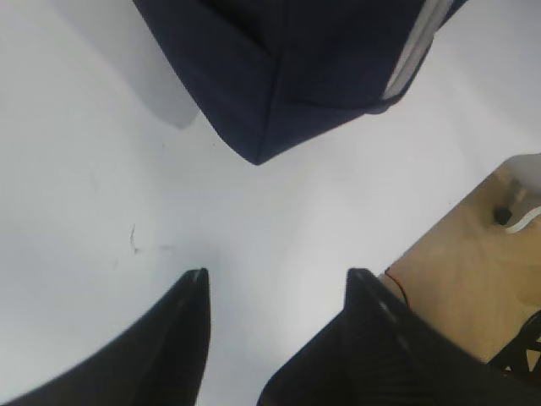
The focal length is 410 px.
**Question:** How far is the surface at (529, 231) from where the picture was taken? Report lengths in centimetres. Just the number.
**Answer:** 149.6

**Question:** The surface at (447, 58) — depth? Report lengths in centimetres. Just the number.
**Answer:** 39.3

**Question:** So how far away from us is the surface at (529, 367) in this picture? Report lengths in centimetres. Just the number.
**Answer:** 50.8

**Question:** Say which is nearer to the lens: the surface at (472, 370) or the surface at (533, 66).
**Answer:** surface at (472, 370)

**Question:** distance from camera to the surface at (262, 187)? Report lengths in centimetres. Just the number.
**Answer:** 34.0

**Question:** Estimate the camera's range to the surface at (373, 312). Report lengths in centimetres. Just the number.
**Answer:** 9.3

